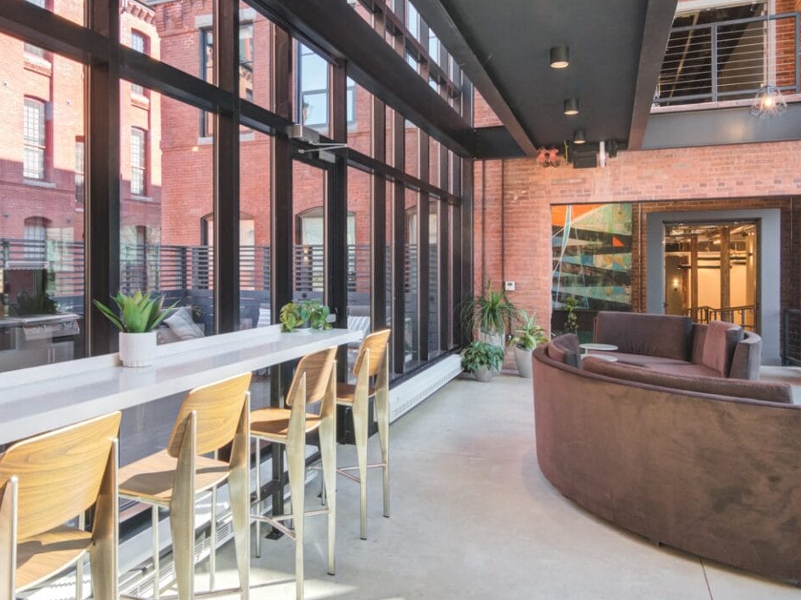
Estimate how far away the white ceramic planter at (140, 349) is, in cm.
237.7
